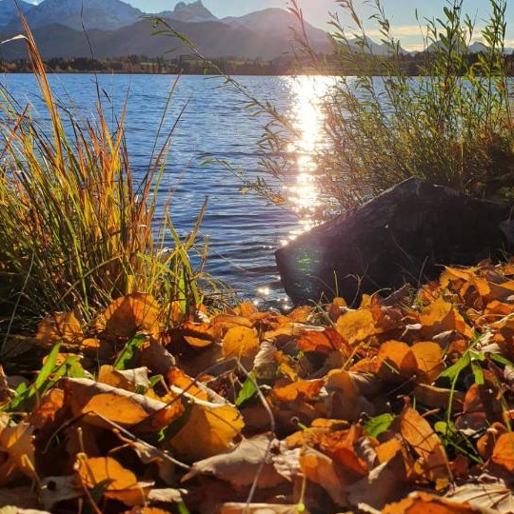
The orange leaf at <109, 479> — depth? Estimated at 57 cm.
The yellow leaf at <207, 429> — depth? Estimated at 61 cm.
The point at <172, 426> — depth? Estimated at 62 cm.
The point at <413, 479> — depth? Estimated at 59 cm.
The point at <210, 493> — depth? Estimated at 58 cm.
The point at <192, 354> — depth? Estimated at 75 cm.
